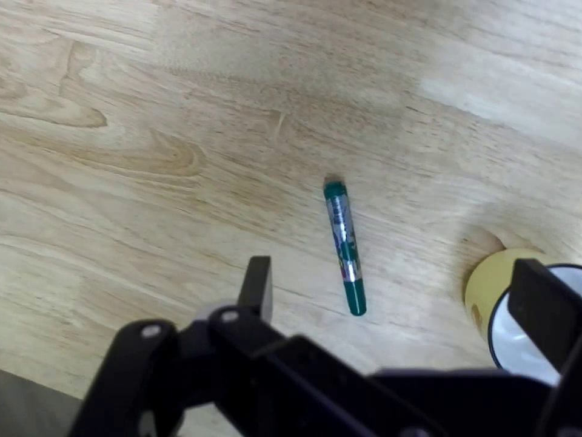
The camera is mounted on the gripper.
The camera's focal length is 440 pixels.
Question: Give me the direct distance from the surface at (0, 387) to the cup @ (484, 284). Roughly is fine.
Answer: Approximately 137 cm

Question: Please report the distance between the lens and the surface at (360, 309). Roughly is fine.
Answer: Approximately 39 cm

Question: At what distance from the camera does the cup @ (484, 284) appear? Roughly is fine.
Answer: Approximately 34 cm

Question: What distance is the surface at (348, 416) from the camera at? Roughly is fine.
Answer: Approximately 7 cm

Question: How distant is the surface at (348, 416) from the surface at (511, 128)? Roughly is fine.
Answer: Approximately 36 cm

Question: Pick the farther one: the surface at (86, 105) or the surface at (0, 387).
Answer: The surface at (0, 387)

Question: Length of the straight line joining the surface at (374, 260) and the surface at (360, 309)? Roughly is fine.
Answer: Approximately 5 cm

